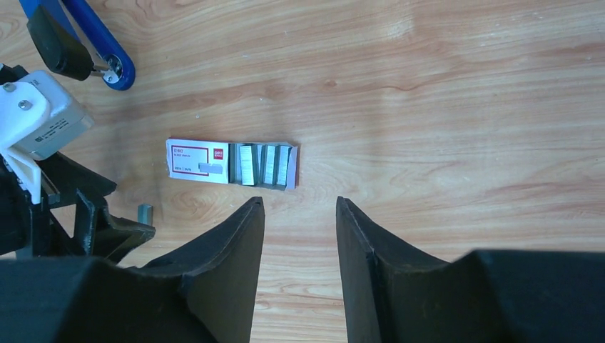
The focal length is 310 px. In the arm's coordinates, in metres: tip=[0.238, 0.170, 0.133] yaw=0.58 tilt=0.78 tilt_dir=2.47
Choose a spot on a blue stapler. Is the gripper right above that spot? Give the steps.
Blue stapler: at (65, 55)
Going straight down, the gripper lands at: (336, 171)
Offset right in the picture: about -0.213 m
Offset up in the picture: about 0.100 m
Picture right, in the arm's axes = (cos(yaw), sin(yaw)) = (cos(0.58), sin(0.58)) = (0.836, 0.548)
Picture up, in the arm's axes = (-sin(yaw), cos(yaw)) = (-0.548, 0.836)
Move = offset right * picture right + offset up * picture up = -0.213 * (0.836, 0.548) + 0.100 * (-0.548, 0.836) = (-0.233, -0.033) m
Goal = tip + move = (0.238, 0.170) + (-0.233, -0.033) = (0.005, 0.137) m
Distance to move = sqrt((-0.233)^2 + (-0.033)^2) = 0.235 m
Lined up (within 0.02 m)? 0.235 >= 0.02, so no
